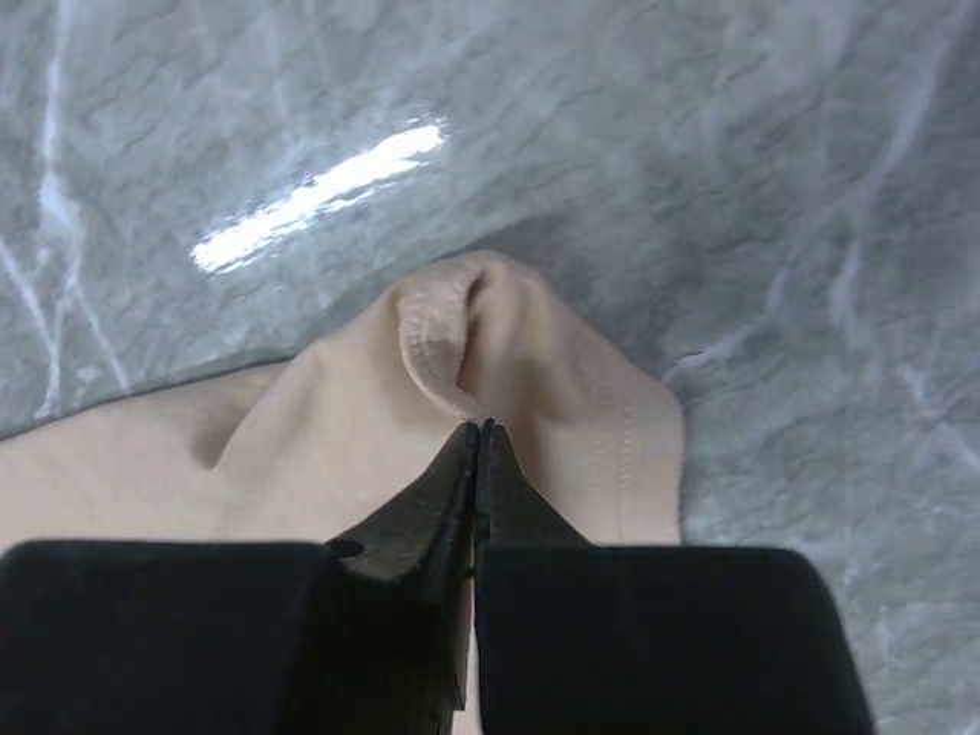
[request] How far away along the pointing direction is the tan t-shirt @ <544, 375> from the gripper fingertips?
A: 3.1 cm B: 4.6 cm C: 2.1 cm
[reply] C
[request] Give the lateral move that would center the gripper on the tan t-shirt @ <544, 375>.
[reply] right by 1.6 cm
